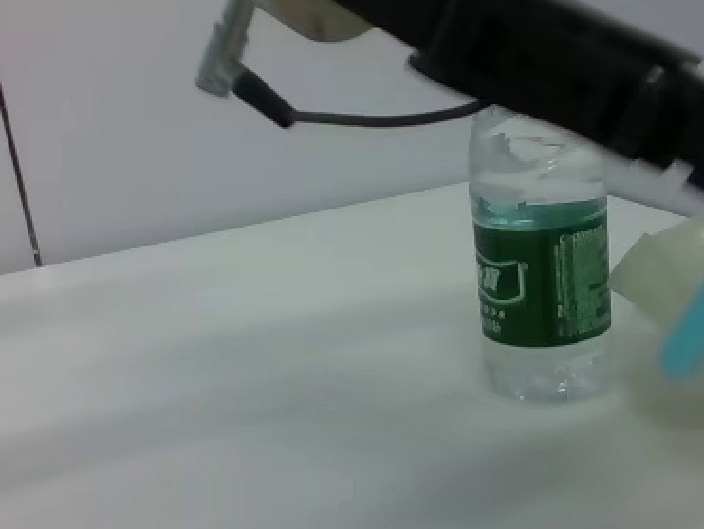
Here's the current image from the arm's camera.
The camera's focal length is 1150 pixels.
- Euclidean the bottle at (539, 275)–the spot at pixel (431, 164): 472 millimetres
